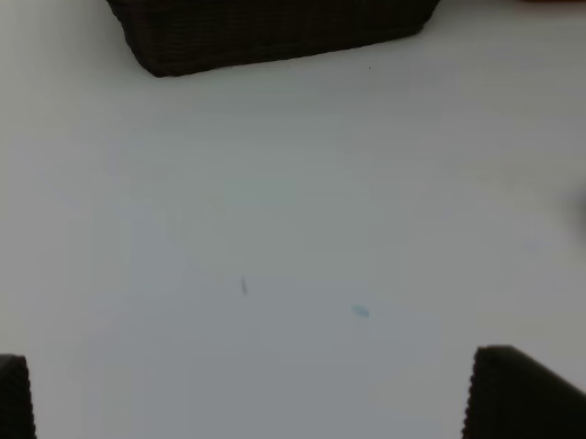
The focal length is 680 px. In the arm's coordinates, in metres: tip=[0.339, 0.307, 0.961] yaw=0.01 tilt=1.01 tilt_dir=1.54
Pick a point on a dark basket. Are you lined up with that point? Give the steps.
Dark basket: at (281, 16)
Going straight down, the gripper lands: below the image
Gap right in the image: about 0.052 m
Gap up in the image: about 0.358 m
Image right, in the arm's axes = (cos(yaw), sin(yaw)) = (cos(0.01), sin(0.01)) = (1.000, 0.010)
Image up, in the arm's axes = (-sin(yaw), cos(yaw)) = (-0.010, 1.000)
Move = gap right * image right + gap up * image up = 0.052 * (1.000, 0.010) + 0.358 * (-0.010, 1.000) = (0.048, 0.359) m
New position = tip + move = (0.339, 0.307) + (0.048, 0.359) = (0.387, 0.666) m
Distance to move = sqrt(0.048^2 + 0.359^2) = 0.362 m
Lined up (within 0.02 m)? 0.362 >= 0.02, so no
